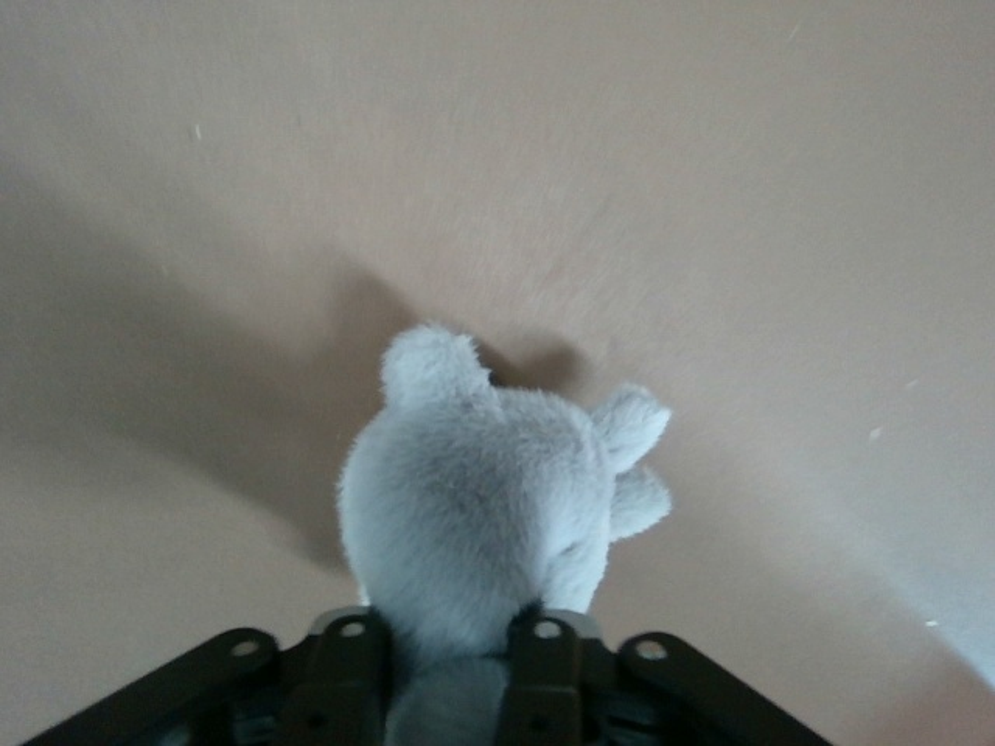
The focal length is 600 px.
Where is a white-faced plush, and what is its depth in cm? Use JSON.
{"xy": [485, 496], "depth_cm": 12.9}
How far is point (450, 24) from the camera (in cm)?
15.6
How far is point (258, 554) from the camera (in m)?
0.191
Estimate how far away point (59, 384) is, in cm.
16.0
